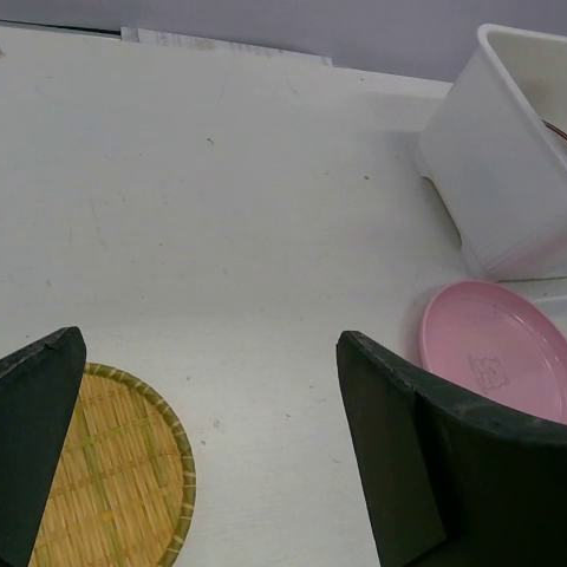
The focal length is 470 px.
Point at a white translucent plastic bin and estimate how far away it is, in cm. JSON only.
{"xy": [529, 217], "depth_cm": 46.5}
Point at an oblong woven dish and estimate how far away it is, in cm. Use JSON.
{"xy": [119, 507], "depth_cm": 33.1}
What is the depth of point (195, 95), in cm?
57.8
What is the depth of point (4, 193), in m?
0.440
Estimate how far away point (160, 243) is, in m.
0.458
